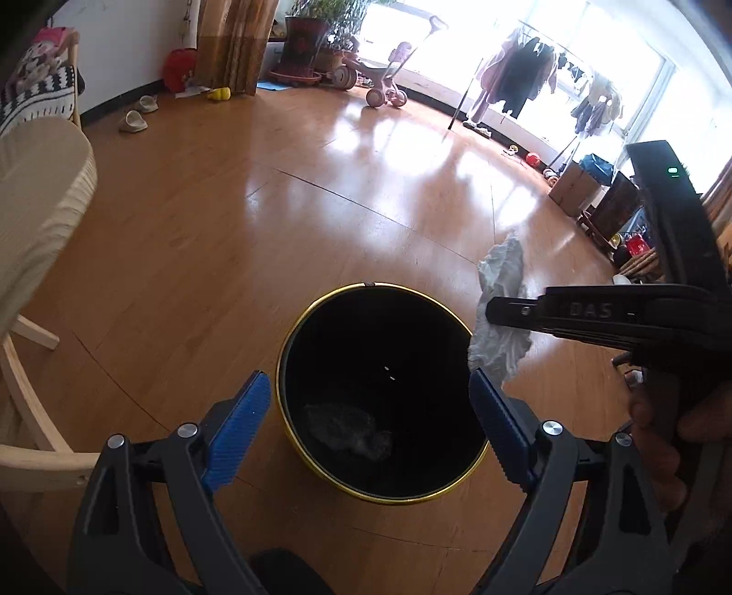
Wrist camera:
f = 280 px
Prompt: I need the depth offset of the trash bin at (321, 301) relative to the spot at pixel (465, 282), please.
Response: About -51.7 centimetres.

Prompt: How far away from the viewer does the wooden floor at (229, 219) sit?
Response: About 67.7 centimetres.

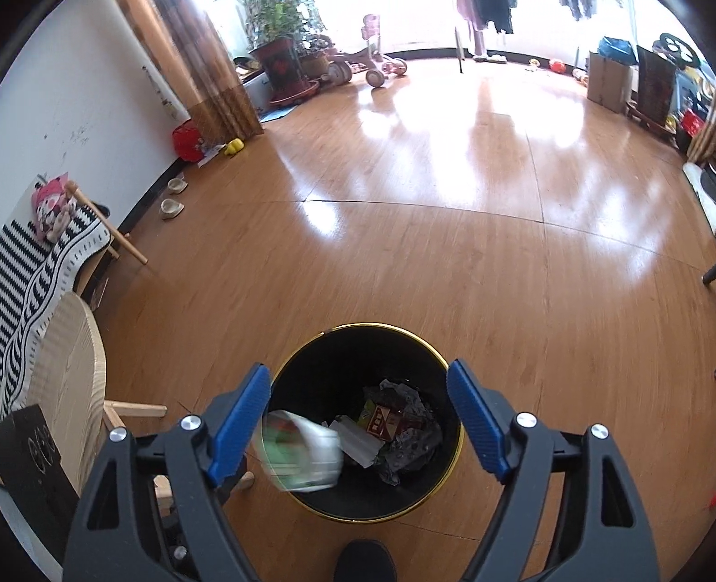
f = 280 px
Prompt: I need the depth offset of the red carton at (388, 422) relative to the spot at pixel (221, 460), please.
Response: About 40.3 centimetres.

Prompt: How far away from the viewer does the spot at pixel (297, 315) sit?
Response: About 71.2 centimetres.

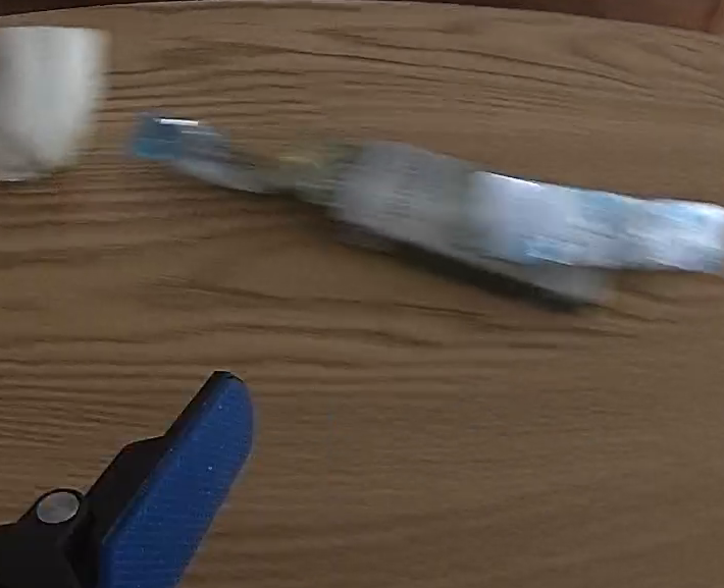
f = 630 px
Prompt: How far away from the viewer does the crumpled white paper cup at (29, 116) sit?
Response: About 21.0 centimetres.

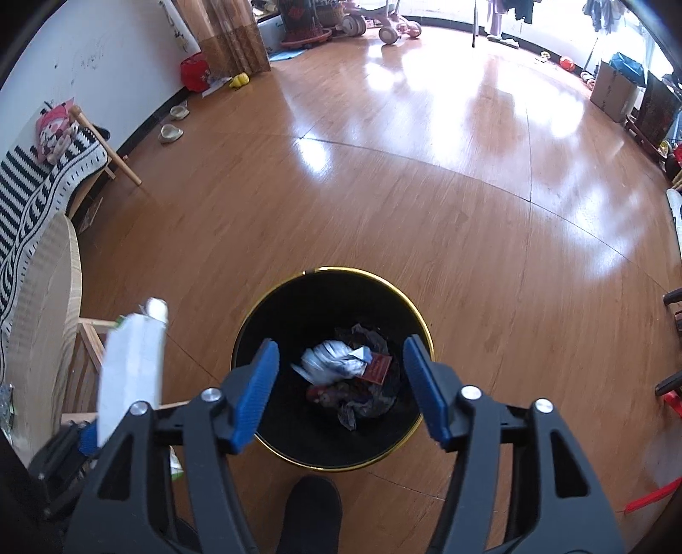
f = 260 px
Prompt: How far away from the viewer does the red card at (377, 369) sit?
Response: About 45.8 centimetres.

